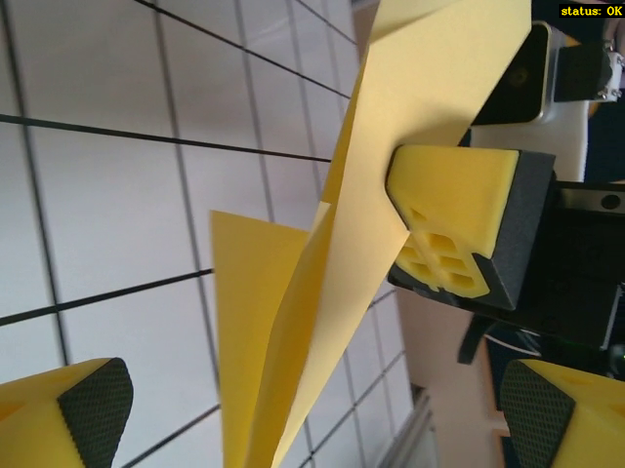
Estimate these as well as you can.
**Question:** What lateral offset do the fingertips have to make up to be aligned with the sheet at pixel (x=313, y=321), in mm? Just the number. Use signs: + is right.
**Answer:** -1

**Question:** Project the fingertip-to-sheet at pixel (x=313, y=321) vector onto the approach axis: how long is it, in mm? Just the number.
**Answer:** 12

